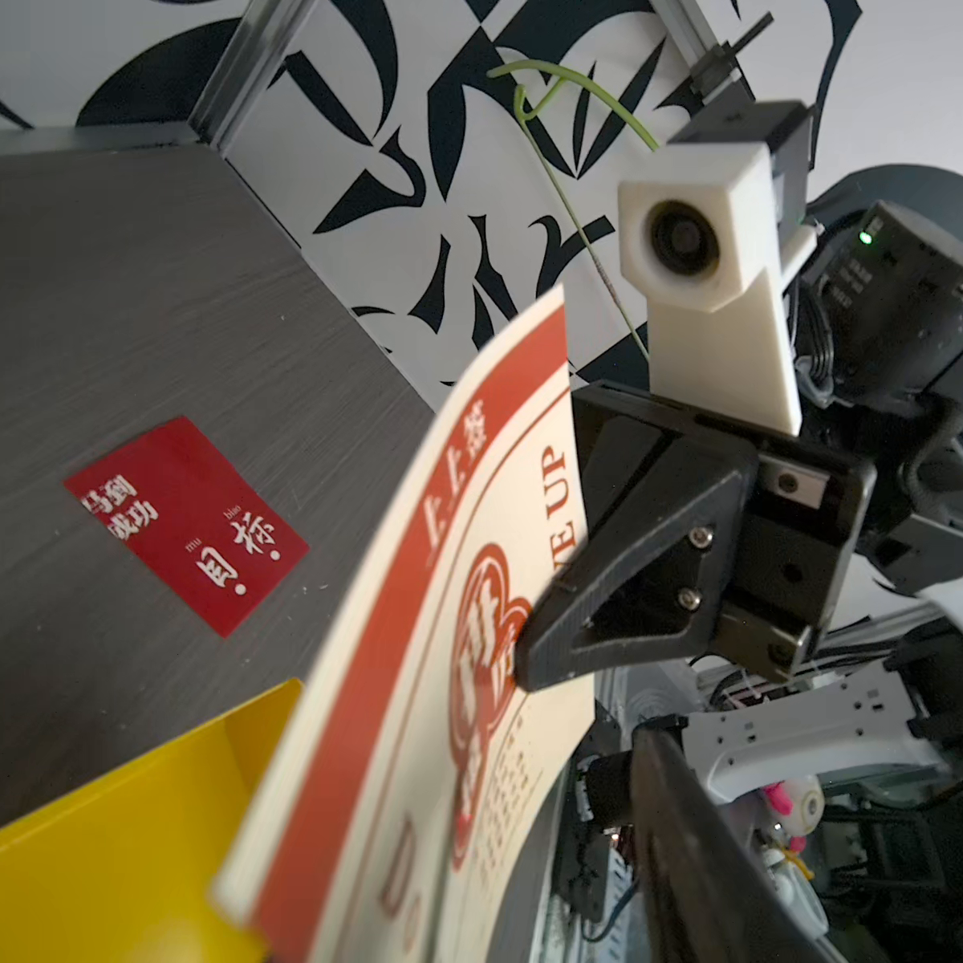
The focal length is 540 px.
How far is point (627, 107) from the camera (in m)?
0.554
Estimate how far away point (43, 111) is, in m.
0.463
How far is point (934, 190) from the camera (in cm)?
51.7
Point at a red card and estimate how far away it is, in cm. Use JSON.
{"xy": [168, 496], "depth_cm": 39.8}
